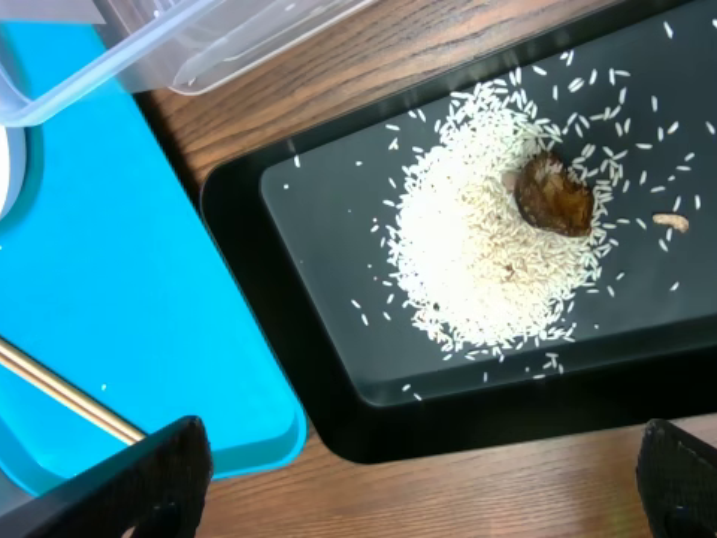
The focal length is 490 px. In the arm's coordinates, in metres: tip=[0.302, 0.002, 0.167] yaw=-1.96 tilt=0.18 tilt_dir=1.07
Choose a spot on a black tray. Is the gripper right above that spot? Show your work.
Black tray: at (699, 350)
Where the gripper would land: (482, 206)
Gap right in the image ≈ 0.119 m
Gap up in the image ≈ -0.072 m
Image right, in the arm's axes = (cos(yaw), sin(yaw)) = (cos(-1.96), sin(-1.96)) = (-0.379, -0.925)
Image up, in the arm's axes = (-sin(yaw), cos(yaw)) = (0.925, -0.379)
Move = gap right * image right + gap up * image up = 0.119 * (-0.379, -0.925) + (-0.072) * (0.925, -0.379) = (-0.112, -0.083) m
Goal = tip + move = (0.302, 0.002) + (-0.112, -0.083) = (0.190, -0.081) m
Length of the move = sqrt((-0.112)^2 + (-0.083)^2) = 0.139 m
Lined up (within 0.02 m)? 0.139 >= 0.02, so no
